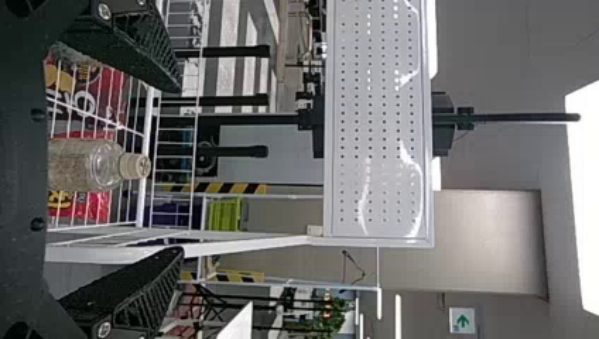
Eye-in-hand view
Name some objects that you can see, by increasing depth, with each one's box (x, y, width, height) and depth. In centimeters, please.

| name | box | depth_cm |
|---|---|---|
| clear plastic bottle | [48, 138, 103, 54] | 33.9 |
| white perforated metal panel | [325, 0, 107, 246] | 55.6 |
| green plastic crate | [209, 198, 34, 34] | 191.9 |
| green exit sign | [449, 308, 27, 27] | 282.3 |

